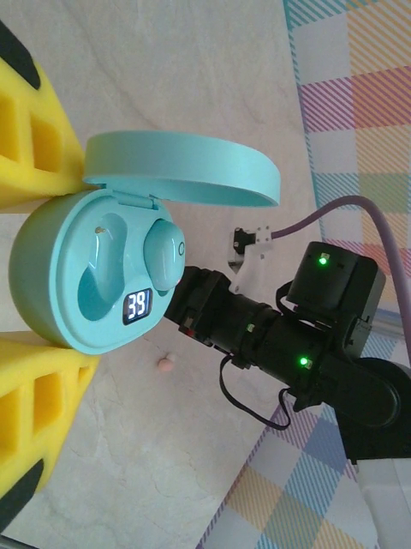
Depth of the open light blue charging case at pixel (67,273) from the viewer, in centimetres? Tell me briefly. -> Maybe 6 centimeters.
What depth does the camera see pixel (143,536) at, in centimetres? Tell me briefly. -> About 50 centimeters from the camera.
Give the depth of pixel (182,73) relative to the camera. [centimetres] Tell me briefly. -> 39 centimeters or so.
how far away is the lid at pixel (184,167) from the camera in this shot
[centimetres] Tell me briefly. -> Roughly 6 centimeters.
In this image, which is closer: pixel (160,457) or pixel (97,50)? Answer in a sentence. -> That would be pixel (97,50).
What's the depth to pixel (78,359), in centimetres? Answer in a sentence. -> I'd estimate 7 centimeters.
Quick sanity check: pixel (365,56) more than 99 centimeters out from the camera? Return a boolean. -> False
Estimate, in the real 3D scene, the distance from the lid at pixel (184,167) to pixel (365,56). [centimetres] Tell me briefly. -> Straight line: 61 centimeters.
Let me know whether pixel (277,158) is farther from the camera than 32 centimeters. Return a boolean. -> True
